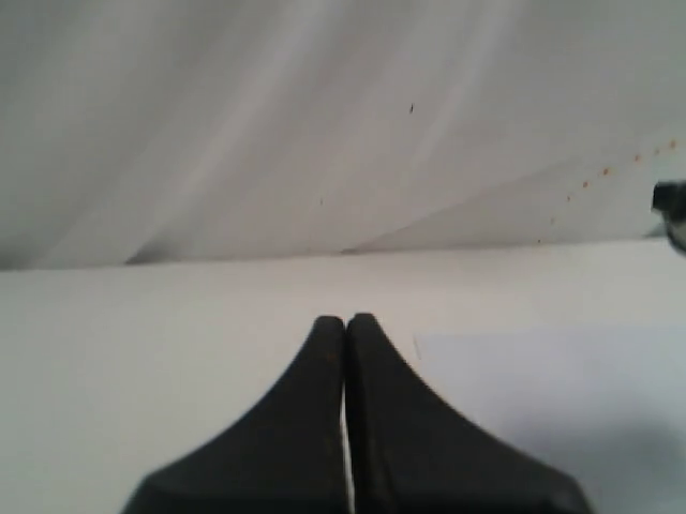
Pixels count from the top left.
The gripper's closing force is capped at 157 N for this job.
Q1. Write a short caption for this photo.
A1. Dark gripper above a pale tabletop

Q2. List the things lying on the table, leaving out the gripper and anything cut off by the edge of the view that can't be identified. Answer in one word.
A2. Paper

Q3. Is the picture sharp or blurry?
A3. The picture is blurry, with soft edges throughout.

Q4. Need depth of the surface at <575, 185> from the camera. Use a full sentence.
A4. In camera coordinates, the surface at <575, 185> has a depth of 73 cm.

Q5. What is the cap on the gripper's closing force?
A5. The closing force is capped at 157 N.

